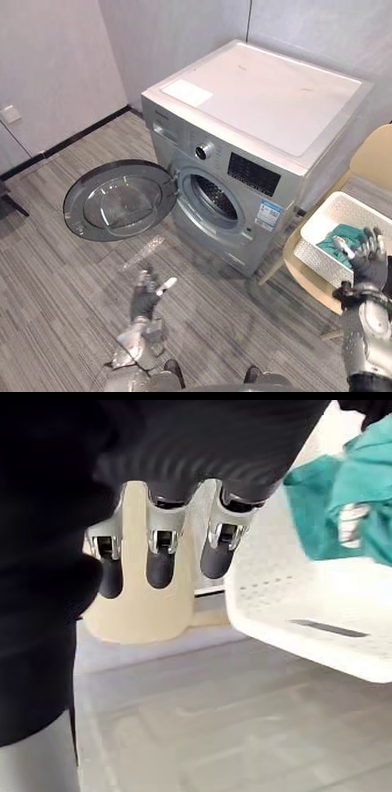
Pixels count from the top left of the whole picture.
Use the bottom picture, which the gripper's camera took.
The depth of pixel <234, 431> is 7.2 centimetres.
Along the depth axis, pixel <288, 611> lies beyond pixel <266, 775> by 16.2 centimetres.
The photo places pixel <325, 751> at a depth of 35.1 centimetres.
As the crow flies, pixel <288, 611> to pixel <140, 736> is 26.2 centimetres.
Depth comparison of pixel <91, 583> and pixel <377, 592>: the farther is pixel <377, 592>.
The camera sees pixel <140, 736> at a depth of 43.9 centimetres.
